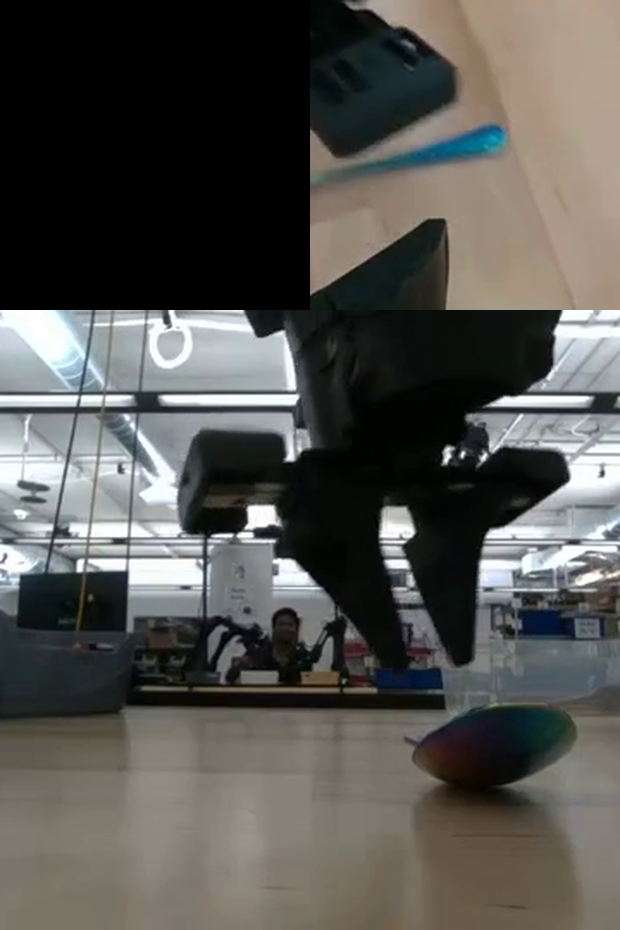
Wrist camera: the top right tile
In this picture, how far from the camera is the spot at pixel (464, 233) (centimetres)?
Approximately 33.1 cm.
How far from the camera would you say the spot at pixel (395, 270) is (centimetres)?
Approximately 8.2 cm.
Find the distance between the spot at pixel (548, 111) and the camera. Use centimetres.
Approximately 36.1 cm.
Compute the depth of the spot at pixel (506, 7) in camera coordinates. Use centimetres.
Approximately 40.3 cm.
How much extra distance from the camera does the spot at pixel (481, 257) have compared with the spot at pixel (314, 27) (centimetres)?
Approximately 8.7 cm.
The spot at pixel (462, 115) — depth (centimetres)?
Approximately 36.7 cm.
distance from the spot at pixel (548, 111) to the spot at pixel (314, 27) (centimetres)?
Approximately 17.0 cm.
